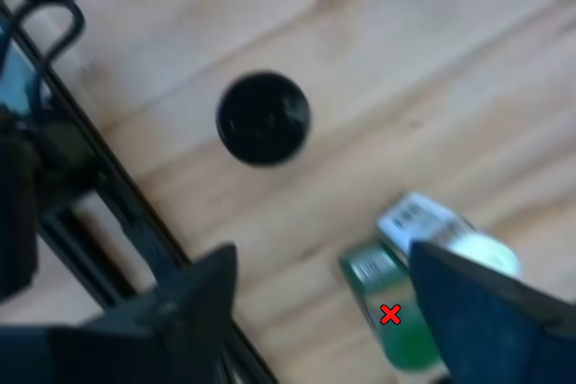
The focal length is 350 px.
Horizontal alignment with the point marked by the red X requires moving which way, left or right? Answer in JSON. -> {"result": "right"}
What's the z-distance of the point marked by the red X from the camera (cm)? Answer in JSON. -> {"result_cm": 21.3}
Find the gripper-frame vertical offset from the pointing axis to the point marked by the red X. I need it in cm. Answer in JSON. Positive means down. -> {"down_cm": 8.6}
